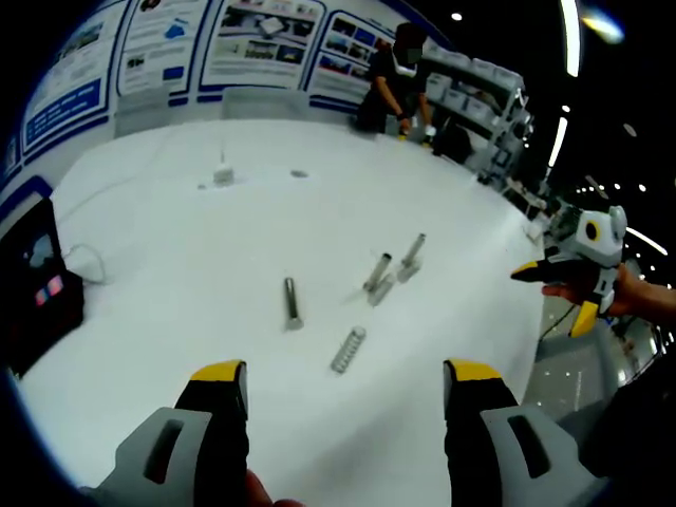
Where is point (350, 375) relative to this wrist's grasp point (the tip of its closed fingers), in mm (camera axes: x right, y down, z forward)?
(5, 52, 77)

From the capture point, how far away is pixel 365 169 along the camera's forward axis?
60.7cm

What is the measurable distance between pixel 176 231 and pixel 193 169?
0.683 ft

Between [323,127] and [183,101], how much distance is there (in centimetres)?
137.3

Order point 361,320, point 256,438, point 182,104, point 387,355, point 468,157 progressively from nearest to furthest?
point 256,438 < point 387,355 < point 361,320 < point 182,104 < point 468,157

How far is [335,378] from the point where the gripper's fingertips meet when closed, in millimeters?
89

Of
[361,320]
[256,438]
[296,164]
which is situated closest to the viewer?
[256,438]

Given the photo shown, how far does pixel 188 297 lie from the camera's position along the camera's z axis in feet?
0.635

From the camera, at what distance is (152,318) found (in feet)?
0.525

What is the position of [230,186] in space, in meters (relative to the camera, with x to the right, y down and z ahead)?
(-0.200, -0.131, 0.356)

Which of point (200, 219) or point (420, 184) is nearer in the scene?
point (200, 219)

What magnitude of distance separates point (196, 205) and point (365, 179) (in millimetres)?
403

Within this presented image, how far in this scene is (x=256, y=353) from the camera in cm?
18.2

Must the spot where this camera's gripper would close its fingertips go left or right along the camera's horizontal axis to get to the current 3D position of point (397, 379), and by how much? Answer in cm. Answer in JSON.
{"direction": "right", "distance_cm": 5.4}

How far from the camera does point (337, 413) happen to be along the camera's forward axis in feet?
0.533

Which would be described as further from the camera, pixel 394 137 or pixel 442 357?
pixel 394 137

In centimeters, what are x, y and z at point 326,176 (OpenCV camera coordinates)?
(-3.3, -18.6, 48.5)

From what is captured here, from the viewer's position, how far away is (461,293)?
33.2 cm

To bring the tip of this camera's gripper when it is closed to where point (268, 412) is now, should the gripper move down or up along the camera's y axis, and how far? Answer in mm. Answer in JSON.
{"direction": "down", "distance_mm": 68}

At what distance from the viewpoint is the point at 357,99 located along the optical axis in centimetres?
210.5

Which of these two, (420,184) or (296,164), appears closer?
(296,164)

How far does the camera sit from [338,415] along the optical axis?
0.161 m

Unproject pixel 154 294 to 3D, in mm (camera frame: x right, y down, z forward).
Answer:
(-202, 38, 178)

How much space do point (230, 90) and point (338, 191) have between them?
2.395ft

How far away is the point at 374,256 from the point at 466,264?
0.216 metres

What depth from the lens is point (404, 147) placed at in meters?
1.113

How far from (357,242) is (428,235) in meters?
0.181
